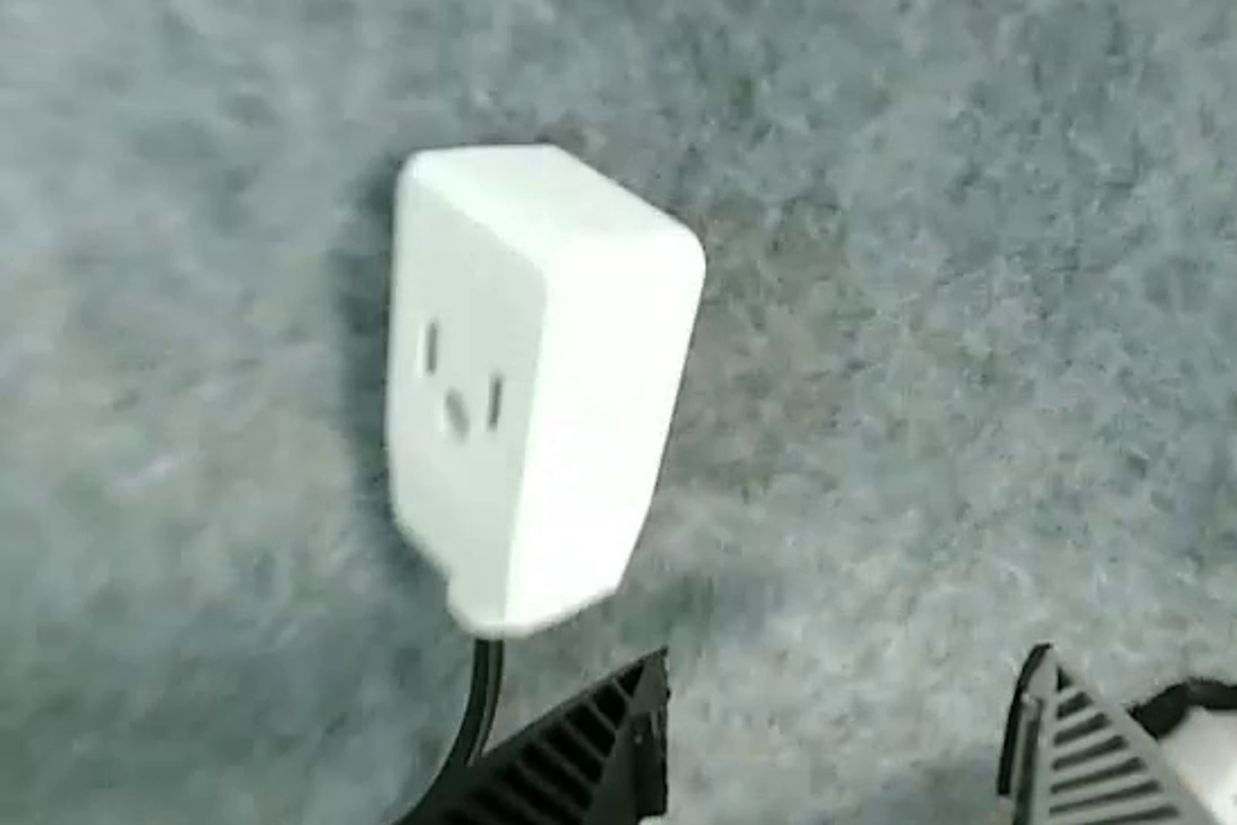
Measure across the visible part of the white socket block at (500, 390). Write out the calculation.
True size ≈ 3.6 cm
Edge pixels: (386, 385), (676, 398)
Apparent size = √((676 - 386)² + (398 - 385)²) = 290 px
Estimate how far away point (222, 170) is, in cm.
11.7
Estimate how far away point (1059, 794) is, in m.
0.097
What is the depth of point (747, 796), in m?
0.179
